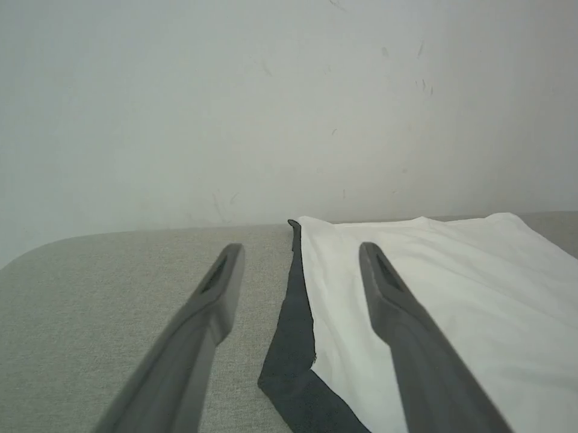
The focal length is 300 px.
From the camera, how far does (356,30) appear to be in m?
0.469

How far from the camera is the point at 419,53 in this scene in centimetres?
48.8

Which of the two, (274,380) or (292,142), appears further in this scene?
(292,142)

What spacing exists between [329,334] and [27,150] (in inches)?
24.89

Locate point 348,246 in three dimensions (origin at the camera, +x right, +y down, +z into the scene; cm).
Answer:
(7.9, 4.1, 39.6)

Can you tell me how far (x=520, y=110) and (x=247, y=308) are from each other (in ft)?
2.069

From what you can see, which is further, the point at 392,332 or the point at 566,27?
the point at 566,27

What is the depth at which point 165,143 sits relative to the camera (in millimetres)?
556

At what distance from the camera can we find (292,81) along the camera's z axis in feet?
1.662

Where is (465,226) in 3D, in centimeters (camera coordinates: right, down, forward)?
(27.1, 1.6, 43.7)

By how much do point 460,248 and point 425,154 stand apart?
0.271 metres

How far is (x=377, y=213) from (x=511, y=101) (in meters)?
0.341

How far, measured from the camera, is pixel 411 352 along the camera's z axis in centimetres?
6.3

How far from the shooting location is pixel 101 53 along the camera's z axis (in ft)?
1.565

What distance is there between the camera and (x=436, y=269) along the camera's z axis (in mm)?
333

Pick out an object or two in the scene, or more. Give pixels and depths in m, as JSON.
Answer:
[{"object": "garment", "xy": [469, 300], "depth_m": 0.288}]

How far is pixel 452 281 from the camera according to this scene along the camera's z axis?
0.315m
